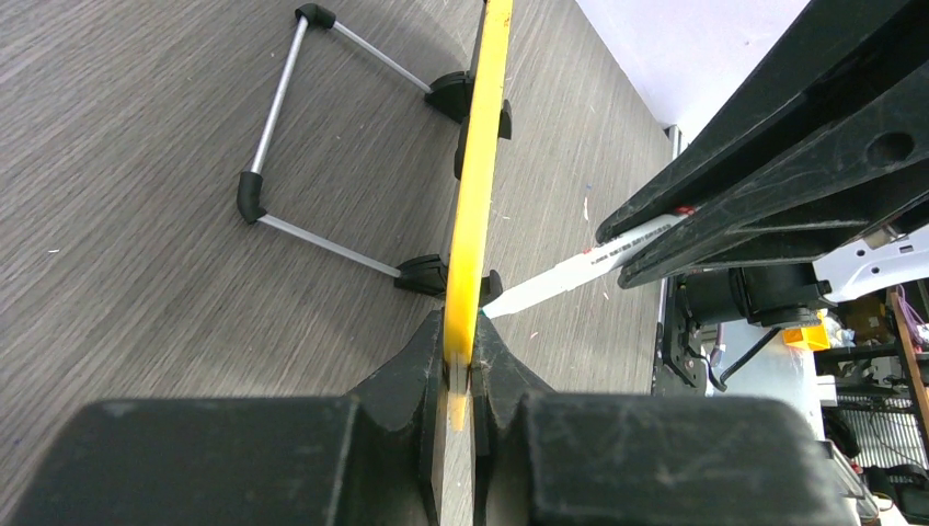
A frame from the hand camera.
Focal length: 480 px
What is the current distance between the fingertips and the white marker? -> Approximately 5.6 cm.
